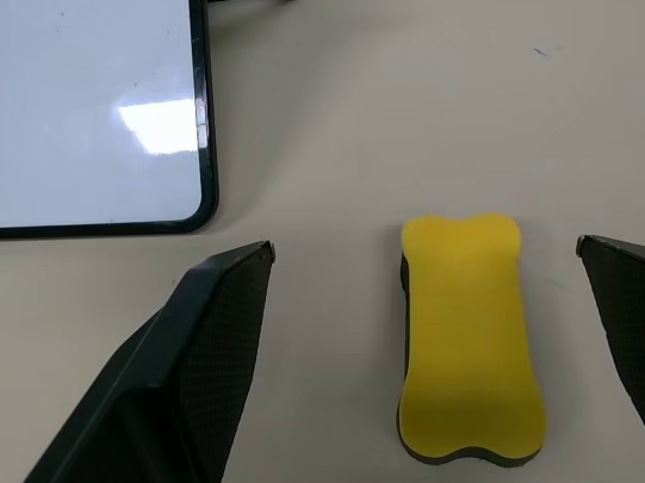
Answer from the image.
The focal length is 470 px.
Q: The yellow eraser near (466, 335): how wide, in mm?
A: 32
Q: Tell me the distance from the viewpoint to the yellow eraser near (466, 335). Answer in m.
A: 0.127
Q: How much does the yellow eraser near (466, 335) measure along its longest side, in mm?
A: 68
